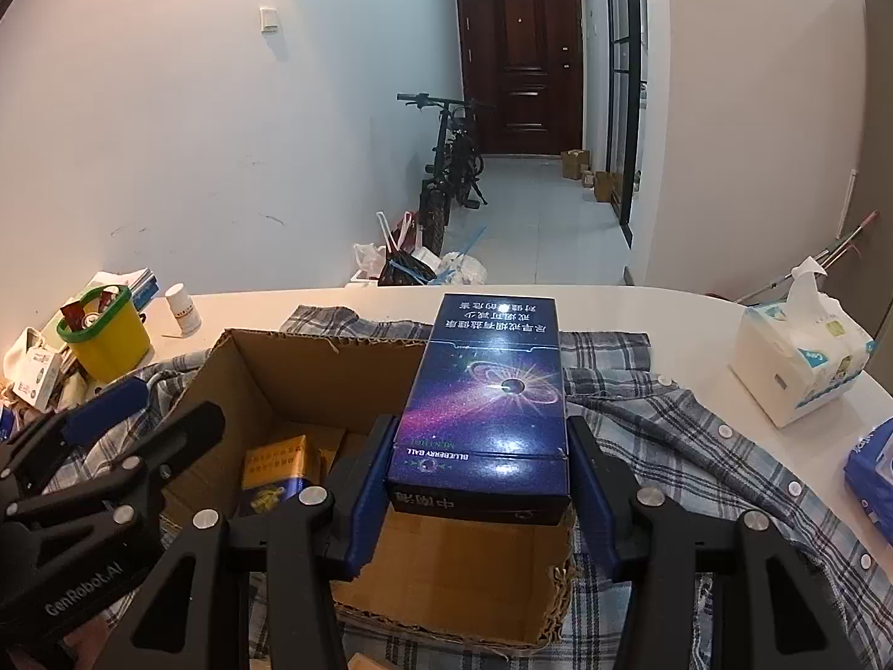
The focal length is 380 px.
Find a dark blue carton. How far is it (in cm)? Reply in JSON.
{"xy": [479, 447], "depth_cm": 10.2}
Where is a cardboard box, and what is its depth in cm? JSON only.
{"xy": [493, 586], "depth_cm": 16.7}
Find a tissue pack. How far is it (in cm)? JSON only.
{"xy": [798, 355], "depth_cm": 20.5}
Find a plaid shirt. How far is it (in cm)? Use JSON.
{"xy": [644, 419], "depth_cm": 24.2}
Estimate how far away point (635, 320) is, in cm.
35.3
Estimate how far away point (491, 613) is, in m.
0.155
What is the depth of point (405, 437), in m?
0.105
